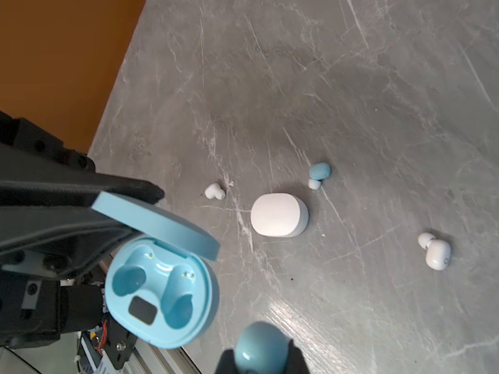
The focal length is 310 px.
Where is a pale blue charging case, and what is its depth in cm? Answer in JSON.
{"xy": [161, 283], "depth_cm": 14.3}
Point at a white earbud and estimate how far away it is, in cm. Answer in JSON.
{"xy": [438, 248], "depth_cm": 23.0}
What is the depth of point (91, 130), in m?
0.671
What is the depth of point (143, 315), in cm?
13.8
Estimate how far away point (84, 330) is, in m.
0.458
